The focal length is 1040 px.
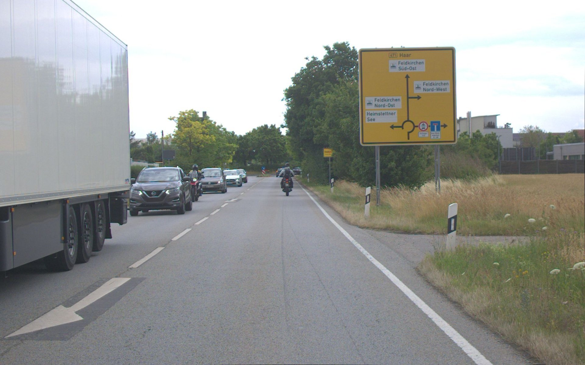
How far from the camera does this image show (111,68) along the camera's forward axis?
59.3 feet

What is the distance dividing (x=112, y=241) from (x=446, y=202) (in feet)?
36.3

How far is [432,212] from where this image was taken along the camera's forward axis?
88.9ft

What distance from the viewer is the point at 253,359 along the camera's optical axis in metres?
8.16

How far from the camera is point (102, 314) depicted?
10781mm

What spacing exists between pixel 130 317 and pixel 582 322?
4334 mm

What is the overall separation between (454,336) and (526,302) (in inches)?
63.8

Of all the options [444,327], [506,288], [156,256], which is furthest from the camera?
[156,256]

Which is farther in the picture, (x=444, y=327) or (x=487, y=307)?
(x=487, y=307)

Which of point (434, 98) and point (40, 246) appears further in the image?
point (434, 98)

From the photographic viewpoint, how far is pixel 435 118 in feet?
124

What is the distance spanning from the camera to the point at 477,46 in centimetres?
3764

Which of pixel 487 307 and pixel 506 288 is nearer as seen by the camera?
pixel 487 307

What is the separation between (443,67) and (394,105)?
2230mm

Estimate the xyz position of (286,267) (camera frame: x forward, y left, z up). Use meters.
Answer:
(15.60, 0.07, -1.31)

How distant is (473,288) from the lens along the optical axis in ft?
39.1

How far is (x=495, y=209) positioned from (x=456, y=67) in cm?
1227

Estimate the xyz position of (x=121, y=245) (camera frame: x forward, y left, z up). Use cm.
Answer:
(2004, 325, -127)

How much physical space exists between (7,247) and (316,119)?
68.0m

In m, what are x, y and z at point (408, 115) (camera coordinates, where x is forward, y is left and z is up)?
(37.72, -4.27, 2.27)

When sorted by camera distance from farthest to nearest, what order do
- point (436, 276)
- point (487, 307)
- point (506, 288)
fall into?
point (436, 276) > point (506, 288) > point (487, 307)

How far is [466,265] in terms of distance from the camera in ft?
44.9

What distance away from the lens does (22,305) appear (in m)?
11.6
